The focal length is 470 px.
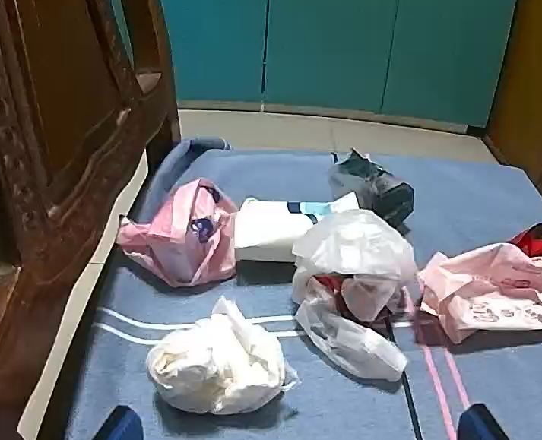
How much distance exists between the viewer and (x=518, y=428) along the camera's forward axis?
22.1 cm

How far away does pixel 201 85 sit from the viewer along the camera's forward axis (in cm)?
157.5

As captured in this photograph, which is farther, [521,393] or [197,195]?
[197,195]

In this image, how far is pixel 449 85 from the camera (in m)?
1.529

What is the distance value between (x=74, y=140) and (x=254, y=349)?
156 mm

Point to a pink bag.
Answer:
(180, 241)

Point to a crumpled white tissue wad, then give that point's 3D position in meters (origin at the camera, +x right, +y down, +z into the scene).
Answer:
[216,366], at (-0.026, 0.068, 0.211)

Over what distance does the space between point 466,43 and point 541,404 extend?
149.0cm

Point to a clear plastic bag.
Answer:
(355,271)

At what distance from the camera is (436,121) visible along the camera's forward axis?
1614 millimetres

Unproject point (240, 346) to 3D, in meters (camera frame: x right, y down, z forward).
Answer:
(-0.016, 0.063, 0.229)

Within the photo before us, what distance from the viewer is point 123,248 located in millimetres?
299

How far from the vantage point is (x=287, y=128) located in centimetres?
154.2

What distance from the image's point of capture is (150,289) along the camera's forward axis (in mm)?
307

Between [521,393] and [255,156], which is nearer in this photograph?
[521,393]

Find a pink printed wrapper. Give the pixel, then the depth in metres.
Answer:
(511,298), 0.280 metres

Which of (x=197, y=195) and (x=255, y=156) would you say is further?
(x=255, y=156)

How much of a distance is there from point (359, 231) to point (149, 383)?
0.150 meters

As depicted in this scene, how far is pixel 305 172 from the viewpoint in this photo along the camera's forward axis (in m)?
0.447

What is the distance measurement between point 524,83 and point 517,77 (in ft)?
0.175

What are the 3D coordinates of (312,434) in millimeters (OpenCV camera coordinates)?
(21, 111, 225)
